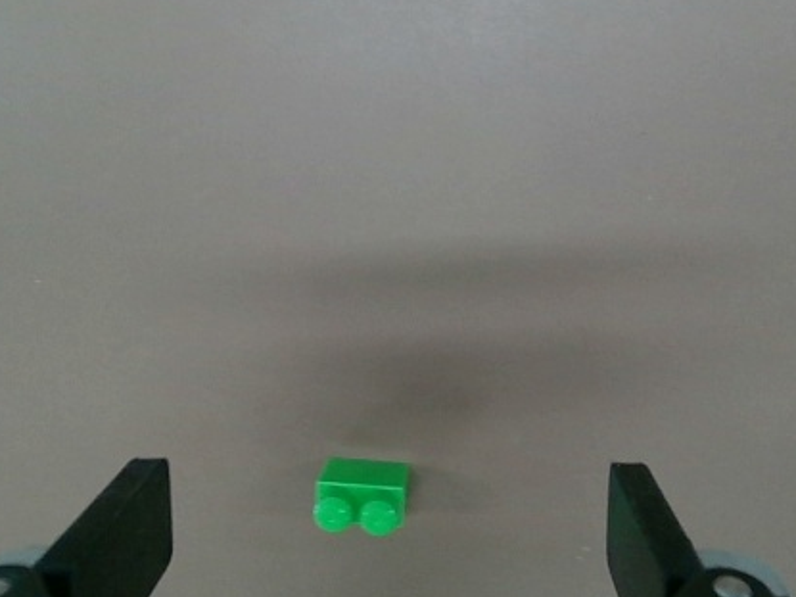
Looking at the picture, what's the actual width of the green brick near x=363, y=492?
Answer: 2.5 in.
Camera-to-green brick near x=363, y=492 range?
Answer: 20.9 in.
